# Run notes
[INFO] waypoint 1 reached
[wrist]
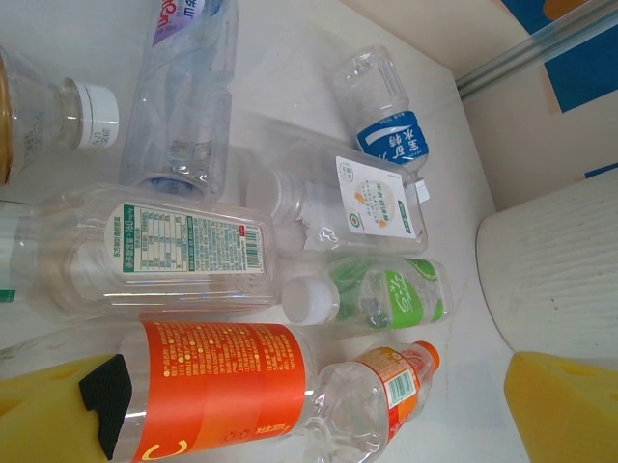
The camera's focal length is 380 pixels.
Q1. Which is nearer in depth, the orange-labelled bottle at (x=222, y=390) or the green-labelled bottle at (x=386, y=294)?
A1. the orange-labelled bottle

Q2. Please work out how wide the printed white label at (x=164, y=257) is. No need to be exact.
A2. roughly 1 inch

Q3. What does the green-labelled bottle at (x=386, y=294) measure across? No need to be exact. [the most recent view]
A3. roughly 2 inches

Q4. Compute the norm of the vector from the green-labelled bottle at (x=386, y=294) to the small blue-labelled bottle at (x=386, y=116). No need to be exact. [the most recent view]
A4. roughly 7 inches

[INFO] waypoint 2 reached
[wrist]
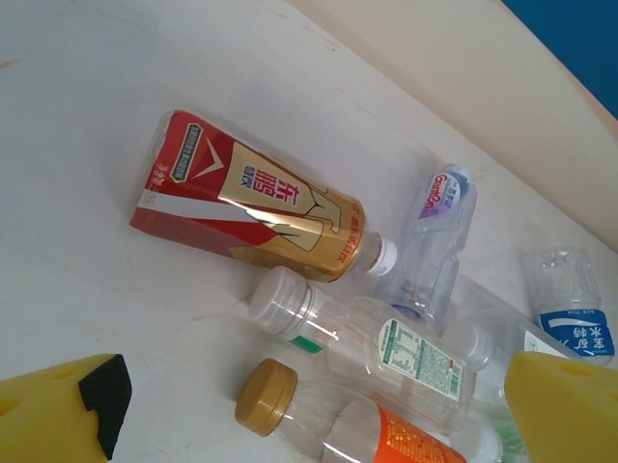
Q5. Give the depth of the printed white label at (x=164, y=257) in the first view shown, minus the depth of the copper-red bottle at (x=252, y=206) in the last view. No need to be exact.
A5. -2 inches

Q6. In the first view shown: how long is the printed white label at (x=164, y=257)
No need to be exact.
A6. roughly 3 inches

